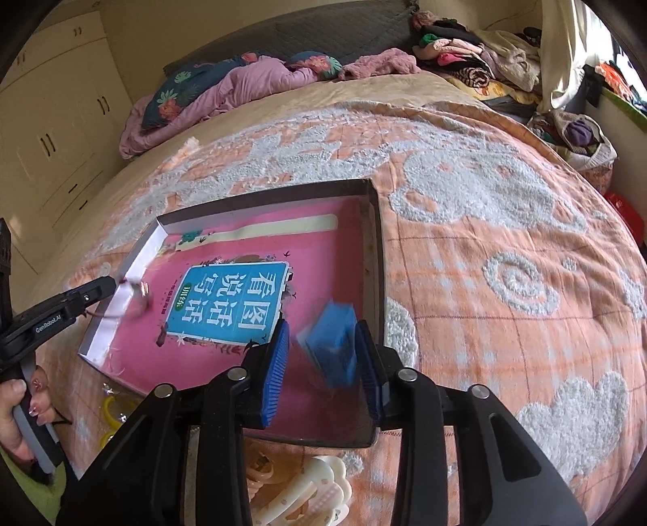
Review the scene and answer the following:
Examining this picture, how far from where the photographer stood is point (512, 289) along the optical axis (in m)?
0.153

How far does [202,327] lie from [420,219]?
226 millimetres

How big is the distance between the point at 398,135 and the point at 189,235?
0.378 m

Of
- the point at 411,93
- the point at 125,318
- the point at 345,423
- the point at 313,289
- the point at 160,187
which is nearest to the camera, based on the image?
the point at 345,423

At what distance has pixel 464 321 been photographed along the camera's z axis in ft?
0.489

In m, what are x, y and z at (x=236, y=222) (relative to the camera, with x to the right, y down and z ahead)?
(-0.103, -0.052, 0.286)

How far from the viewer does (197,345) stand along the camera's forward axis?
185 millimetres

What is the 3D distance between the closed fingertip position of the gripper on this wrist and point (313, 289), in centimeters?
7.5

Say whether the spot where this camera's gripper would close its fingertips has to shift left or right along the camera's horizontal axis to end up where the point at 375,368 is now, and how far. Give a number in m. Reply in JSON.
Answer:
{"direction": "right", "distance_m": 0.017}

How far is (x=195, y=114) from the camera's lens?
1.106 metres

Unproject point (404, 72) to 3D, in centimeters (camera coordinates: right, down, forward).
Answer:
(41.6, -95.9, 90.7)

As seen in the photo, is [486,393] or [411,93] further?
[411,93]

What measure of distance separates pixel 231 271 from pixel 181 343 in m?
0.086

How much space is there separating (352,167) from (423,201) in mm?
126

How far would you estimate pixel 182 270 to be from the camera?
0.836 ft

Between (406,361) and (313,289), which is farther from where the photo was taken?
(313,289)

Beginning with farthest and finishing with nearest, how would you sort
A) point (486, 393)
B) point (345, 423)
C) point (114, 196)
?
point (114, 196) > point (345, 423) > point (486, 393)

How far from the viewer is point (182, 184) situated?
444mm

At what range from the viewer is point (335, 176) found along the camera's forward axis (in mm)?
318

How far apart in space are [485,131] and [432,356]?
43.5 cm

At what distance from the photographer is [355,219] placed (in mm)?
248

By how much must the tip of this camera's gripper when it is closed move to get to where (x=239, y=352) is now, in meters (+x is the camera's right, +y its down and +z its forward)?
(-0.064, 0.030, 0.047)

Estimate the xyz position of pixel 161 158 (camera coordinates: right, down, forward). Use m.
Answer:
(-0.665, -0.447, 0.809)

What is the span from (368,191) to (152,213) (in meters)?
0.409

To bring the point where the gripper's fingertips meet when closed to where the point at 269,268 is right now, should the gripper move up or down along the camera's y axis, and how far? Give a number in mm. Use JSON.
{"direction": "up", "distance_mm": 34}

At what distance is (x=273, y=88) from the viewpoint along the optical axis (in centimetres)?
107.4

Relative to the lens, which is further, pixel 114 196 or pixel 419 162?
pixel 114 196
